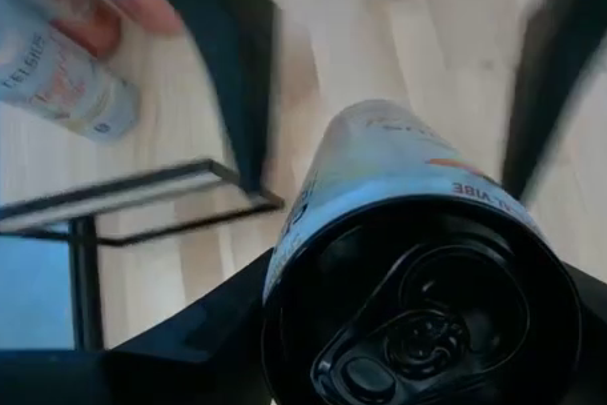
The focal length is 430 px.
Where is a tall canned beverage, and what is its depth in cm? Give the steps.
Location: (422, 327)
Edges: (270, 261), (559, 261)
Size in the image = 559 − 270 = 289 px
True size ≈ 5.0 cm
Depth = focal length × true size ÷ size in the image = 430 × 5.0 ÷ 289 = 7.4 cm
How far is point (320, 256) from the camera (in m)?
0.076
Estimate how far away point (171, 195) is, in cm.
33.5
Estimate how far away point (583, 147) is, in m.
0.431
